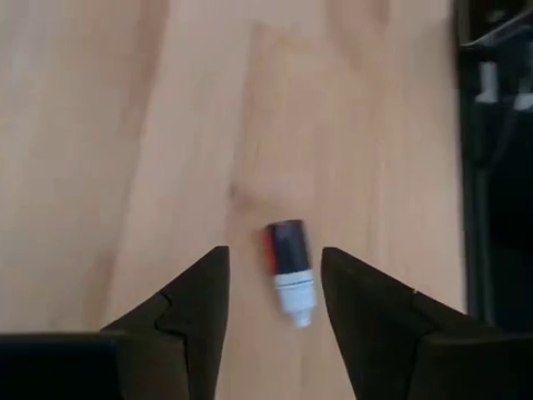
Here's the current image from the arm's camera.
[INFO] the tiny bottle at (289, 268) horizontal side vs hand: right
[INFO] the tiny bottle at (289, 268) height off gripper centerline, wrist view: 1 inch down
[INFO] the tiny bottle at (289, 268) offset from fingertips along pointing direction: 2 inches
